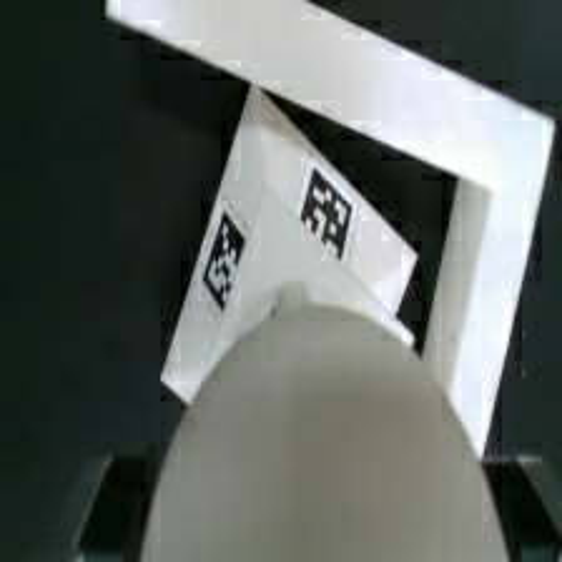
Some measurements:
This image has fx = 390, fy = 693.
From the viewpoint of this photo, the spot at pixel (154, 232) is 185 mm away.
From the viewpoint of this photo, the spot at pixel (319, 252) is 153 mm away.
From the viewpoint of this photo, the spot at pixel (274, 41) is 144 mm away.
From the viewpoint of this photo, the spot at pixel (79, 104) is 176 mm away.
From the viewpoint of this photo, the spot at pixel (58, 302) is 189 mm away.
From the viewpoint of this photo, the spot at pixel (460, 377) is 166 mm away.
